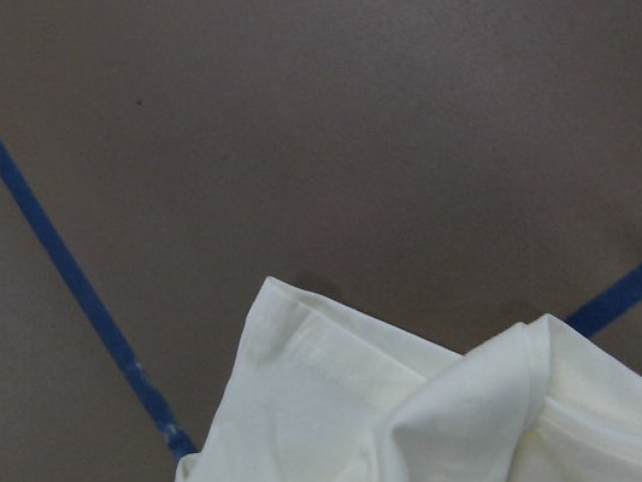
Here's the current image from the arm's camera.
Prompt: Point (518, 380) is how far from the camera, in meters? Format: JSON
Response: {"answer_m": 0.181}

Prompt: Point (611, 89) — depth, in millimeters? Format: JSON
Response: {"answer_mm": 207}

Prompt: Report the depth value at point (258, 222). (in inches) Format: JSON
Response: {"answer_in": 9.7}

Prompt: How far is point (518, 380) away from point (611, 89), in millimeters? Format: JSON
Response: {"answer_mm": 116}

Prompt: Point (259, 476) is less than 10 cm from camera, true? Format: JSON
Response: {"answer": false}

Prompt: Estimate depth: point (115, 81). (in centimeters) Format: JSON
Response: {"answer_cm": 27.2}

